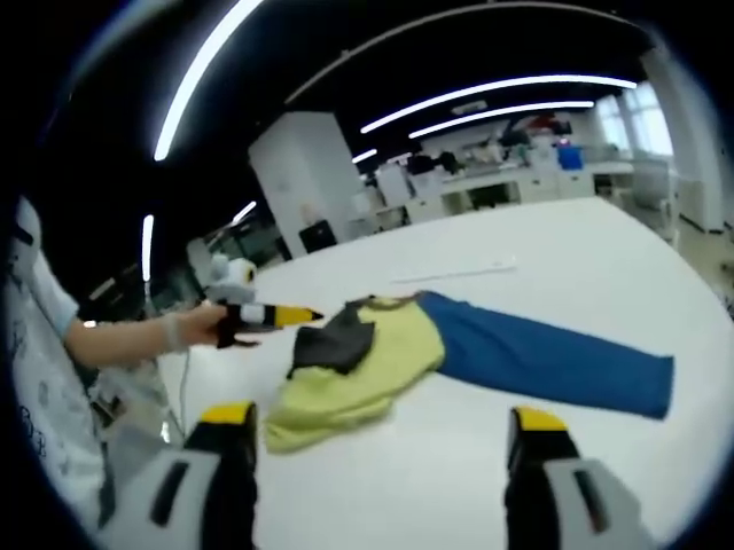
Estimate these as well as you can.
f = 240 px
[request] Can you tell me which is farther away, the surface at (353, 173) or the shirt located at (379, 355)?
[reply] the surface at (353, 173)
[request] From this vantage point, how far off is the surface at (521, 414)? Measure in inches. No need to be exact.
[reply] 3 in
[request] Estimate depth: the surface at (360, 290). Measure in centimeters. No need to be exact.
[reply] 65 cm
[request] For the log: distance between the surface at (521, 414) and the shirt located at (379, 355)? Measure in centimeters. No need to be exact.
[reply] 28 cm
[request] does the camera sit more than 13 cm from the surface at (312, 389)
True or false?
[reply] true
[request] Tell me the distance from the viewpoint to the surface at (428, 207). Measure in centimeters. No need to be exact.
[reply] 230 cm
